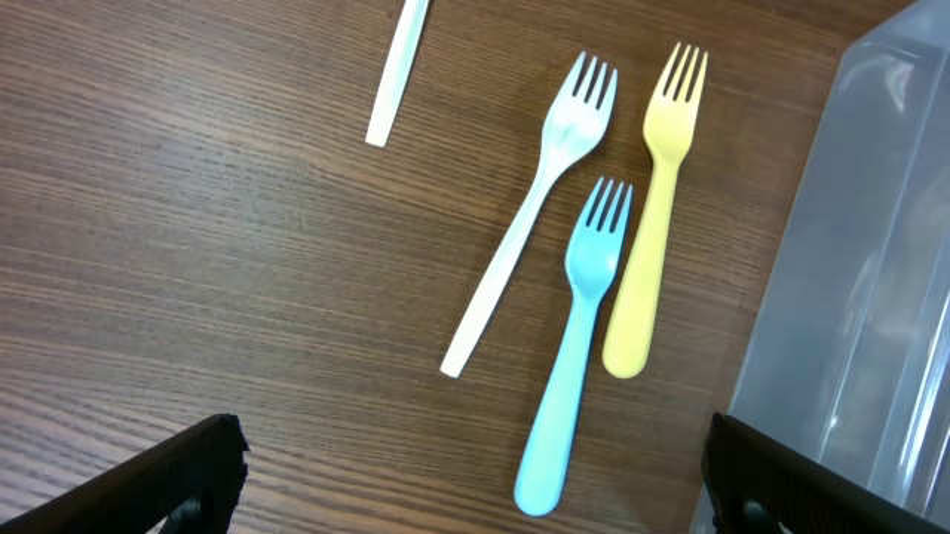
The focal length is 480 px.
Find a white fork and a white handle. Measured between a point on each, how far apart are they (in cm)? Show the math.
White fork: at (579, 116), depth ~ 22.0 cm
White handle: at (496, 276), depth ~ 22.6 cm
Offset in the image plane ~ 8.3 cm
Depth offset = 22.6 - 22.0 = 0.6 cm
Total distance = sqrt(offset in the image plane**2 + depth offset**2) = sqrt(8.3**2 + 0.6**2) = 8.3 cm
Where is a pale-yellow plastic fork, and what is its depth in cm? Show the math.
Pixel: (674, 103)
Edges: (619, 377), (685, 47)
Size in pixels = sqrt((685 - 619)**2 + (377 - 47)**2) = 337 px
Real size ~ 16.7 cm
Depth = focal length * real size / size in pixels = 480 * 16.7 / 337 = 23.8 cm
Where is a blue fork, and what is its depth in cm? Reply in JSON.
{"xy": [595, 245], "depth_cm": 22.8}
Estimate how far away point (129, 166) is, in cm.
20.9
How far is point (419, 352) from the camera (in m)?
0.22
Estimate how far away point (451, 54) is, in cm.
22.7
